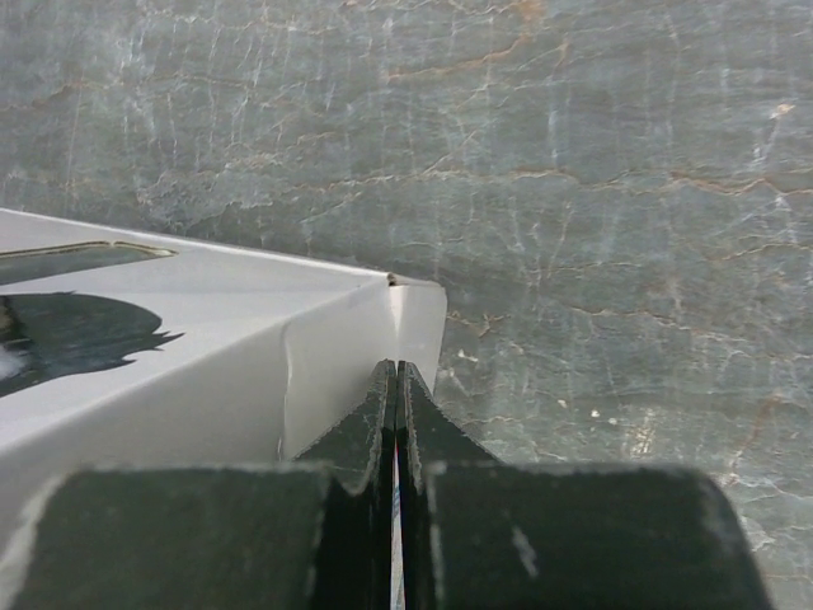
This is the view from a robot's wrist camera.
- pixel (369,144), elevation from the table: 0.000 meters.
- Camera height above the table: 0.218 meters.
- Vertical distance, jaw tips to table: 0.080 meters.
